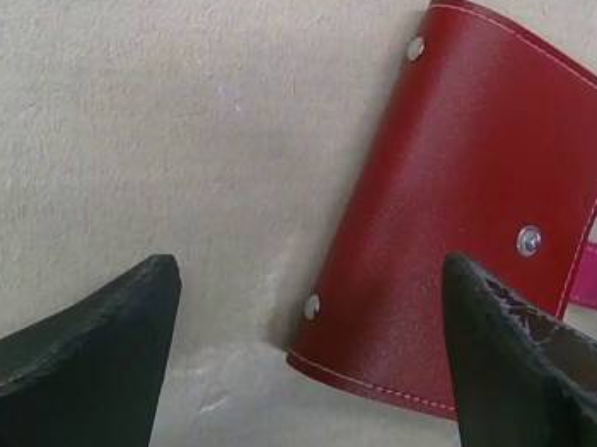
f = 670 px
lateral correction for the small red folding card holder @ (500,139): right
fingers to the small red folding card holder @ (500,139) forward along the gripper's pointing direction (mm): 41
